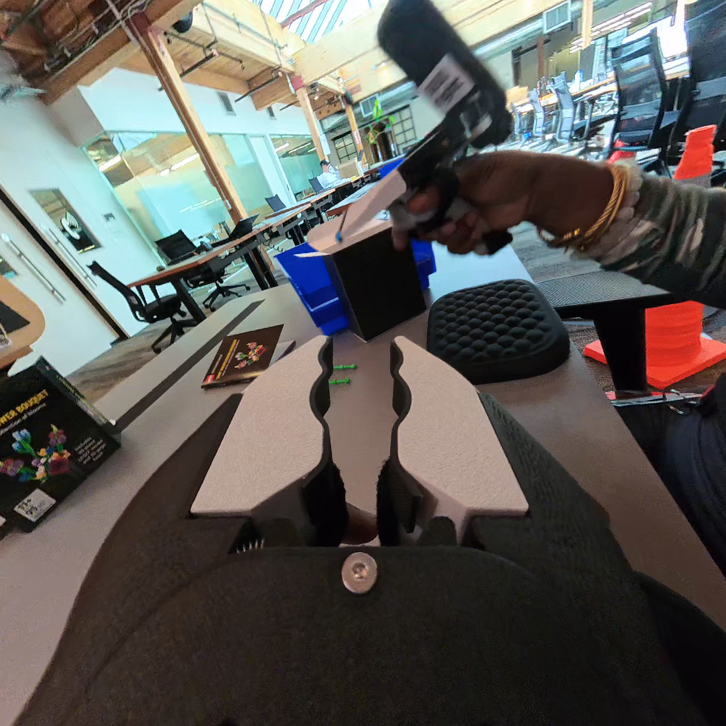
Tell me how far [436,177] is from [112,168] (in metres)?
6.51

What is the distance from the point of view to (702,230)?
243 mm

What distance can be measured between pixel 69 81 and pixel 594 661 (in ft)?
21.32

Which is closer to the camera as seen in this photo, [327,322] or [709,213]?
[709,213]

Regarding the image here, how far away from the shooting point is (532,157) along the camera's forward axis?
235 millimetres

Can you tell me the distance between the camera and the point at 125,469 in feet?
1.14

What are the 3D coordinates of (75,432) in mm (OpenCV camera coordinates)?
(-333, 81, 354)

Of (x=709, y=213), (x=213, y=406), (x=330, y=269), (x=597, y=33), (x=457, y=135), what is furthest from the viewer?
(x=597, y=33)

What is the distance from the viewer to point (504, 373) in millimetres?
257

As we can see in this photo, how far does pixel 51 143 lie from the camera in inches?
162.70

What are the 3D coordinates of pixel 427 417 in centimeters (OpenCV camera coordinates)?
(1.8, 1.5, 8.5)

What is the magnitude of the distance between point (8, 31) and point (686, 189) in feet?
18.40

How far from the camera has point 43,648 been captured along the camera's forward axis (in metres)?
0.20

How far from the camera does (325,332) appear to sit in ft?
1.51

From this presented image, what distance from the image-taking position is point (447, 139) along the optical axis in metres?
0.20

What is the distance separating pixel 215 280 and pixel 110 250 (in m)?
2.04
